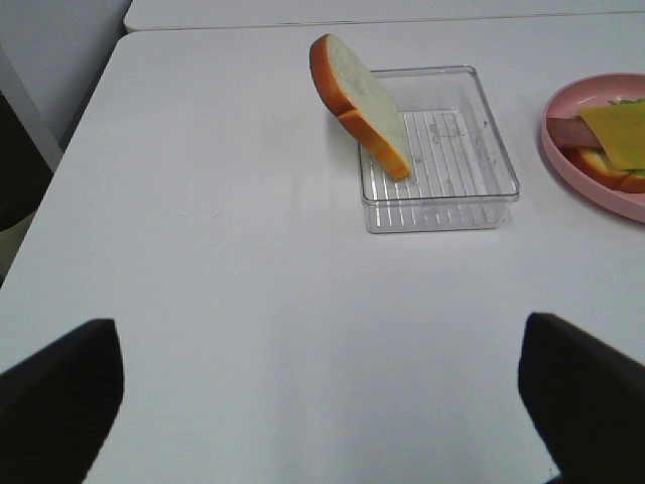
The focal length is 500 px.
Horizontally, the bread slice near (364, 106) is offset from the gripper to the right.
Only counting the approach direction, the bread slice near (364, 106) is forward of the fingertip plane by 35 cm.
